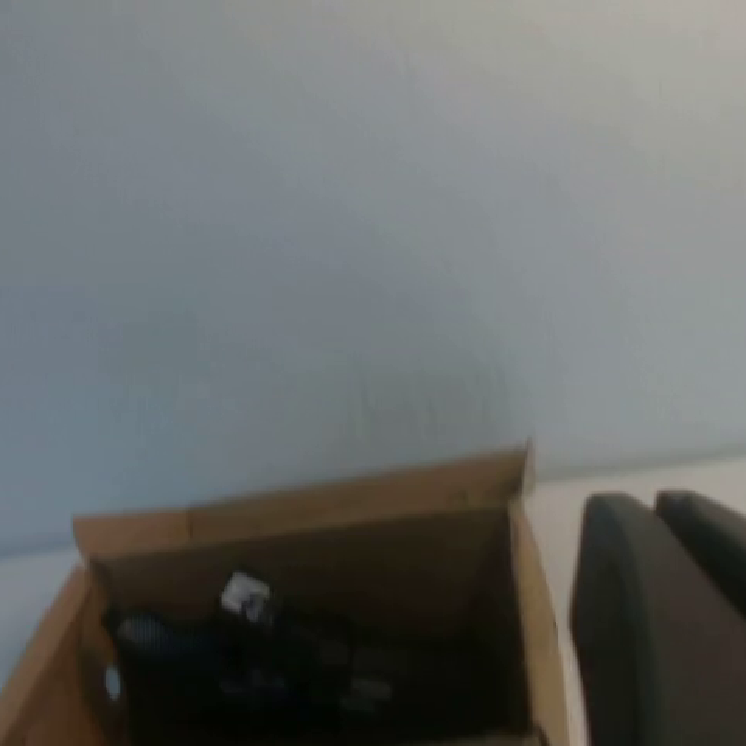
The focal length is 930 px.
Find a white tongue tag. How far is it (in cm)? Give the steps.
Pixel: (246, 591)
Edge pixels: (236, 614), (254, 578)
Size in pixels = √((254 - 236)² + (614 - 578)²) = 40 px
True size ≈ 2.5 cm
Depth = focal length · true size / size in pixels = 930 · 2.5 / 40 = 58.1 cm
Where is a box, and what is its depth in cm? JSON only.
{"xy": [423, 550], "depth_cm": 57.5}
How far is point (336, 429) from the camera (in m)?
0.74
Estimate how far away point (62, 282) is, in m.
0.71
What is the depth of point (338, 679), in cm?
52.9
